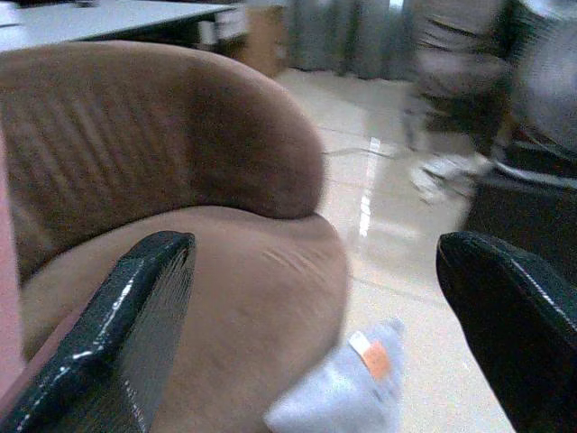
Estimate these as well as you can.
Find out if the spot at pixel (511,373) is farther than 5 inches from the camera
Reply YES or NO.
NO
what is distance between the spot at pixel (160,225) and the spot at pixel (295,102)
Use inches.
roughly 15.7 inches
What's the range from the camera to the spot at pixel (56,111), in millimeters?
Its depth is about 721 millimeters.
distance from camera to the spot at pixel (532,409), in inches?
I'd say 2.8 inches.
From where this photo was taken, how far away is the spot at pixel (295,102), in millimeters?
Maybe 780 millimeters.
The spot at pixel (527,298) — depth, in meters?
Roughly 0.069 meters from the viewpoint.
